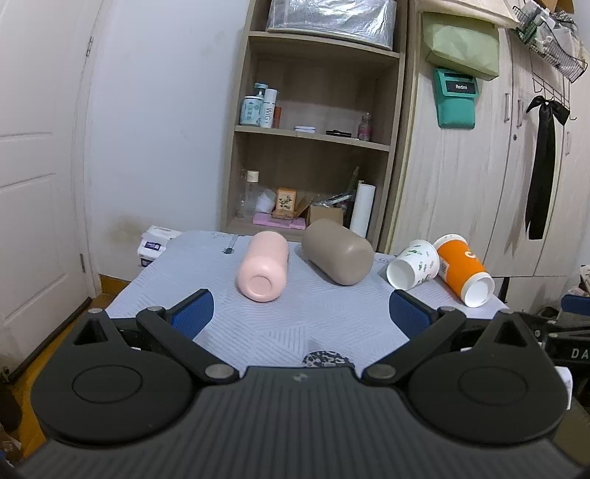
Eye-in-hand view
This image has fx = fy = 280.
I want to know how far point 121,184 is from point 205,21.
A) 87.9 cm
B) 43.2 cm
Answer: A
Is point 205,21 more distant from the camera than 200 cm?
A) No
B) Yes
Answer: A
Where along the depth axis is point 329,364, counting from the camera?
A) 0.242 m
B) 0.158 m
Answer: A
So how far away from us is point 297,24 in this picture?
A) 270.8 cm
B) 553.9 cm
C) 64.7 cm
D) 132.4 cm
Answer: C
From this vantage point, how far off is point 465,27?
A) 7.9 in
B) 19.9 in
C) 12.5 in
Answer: B
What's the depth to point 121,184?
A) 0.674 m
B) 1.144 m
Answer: B
